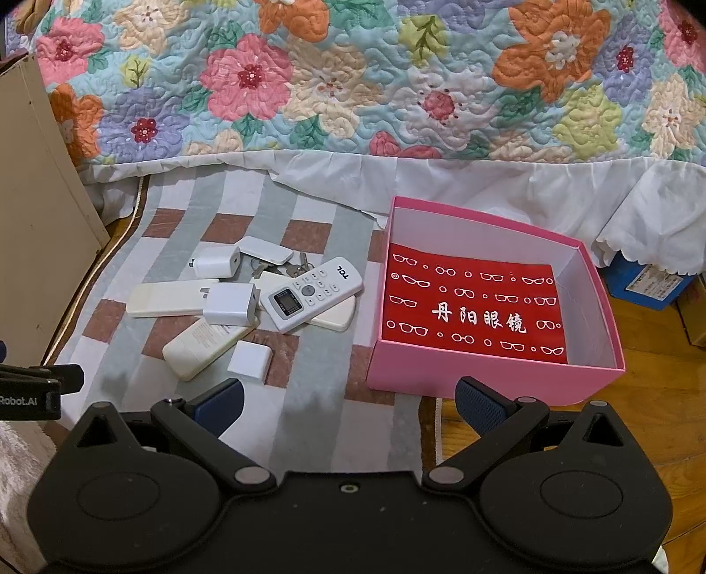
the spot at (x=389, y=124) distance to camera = 400 millimetres
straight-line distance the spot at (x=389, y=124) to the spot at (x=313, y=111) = 120 millimetres
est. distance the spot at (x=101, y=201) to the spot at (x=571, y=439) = 702 millimetres
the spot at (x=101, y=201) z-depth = 469 millimetres
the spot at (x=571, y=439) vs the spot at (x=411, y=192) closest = the spot at (x=571, y=439)
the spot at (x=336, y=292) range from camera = 390 millimetres
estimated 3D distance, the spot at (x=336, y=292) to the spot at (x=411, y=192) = 200 millimetres
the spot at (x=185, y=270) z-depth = 445 millimetres
